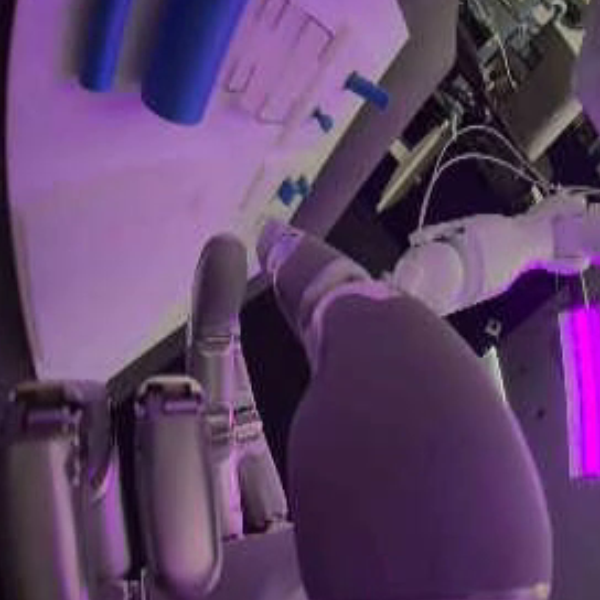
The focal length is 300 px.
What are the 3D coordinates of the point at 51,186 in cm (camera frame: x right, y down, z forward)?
(-11.8, -4.9, 11.2)

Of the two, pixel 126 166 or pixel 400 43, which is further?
pixel 400 43

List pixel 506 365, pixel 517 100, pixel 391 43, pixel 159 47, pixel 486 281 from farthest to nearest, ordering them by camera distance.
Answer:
pixel 506 365 > pixel 517 100 > pixel 486 281 > pixel 391 43 > pixel 159 47

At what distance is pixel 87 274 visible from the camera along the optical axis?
171 millimetres

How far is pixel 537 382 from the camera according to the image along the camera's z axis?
2.03 m

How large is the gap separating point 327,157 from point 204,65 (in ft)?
1.08

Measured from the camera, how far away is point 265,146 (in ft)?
0.86

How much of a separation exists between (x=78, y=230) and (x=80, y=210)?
0.47 inches

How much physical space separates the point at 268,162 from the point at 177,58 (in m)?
0.18

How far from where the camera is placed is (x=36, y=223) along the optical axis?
4.49 inches

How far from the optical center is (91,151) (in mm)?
122

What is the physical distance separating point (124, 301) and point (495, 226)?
19.24 inches

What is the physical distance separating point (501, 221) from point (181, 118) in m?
0.46

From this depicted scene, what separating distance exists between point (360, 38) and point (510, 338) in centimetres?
319.6

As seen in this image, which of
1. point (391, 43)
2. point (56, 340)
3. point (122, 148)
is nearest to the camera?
point (122, 148)

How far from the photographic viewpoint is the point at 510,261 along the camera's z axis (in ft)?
1.28

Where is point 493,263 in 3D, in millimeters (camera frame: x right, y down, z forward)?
(281, -51, 384)

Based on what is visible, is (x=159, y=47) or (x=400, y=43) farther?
(x=400, y=43)

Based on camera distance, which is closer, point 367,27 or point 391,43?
point 367,27

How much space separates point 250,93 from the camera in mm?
178

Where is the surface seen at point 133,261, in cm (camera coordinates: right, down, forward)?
(-12.9, -2.7, 21.0)

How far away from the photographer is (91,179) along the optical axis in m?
0.13

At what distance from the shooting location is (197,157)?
198 mm
